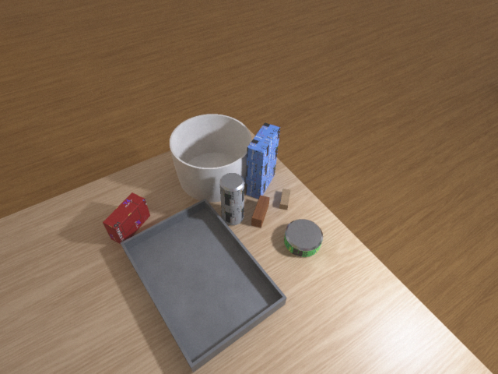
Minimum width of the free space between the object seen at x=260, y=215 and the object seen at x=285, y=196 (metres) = 0.027
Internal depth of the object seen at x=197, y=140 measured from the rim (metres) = 0.125
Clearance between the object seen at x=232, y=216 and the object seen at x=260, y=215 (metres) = 0.023
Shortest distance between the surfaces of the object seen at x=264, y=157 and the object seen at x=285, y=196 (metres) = 0.042
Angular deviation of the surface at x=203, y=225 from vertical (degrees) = 90
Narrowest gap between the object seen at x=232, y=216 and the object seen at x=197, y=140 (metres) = 0.022
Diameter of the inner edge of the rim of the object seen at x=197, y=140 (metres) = 0.187
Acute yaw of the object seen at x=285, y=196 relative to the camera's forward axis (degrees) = 10
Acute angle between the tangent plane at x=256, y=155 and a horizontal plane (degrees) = 89
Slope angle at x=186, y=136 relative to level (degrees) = 88
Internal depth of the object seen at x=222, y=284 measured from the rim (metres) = 0.028
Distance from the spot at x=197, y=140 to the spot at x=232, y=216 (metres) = 0.261
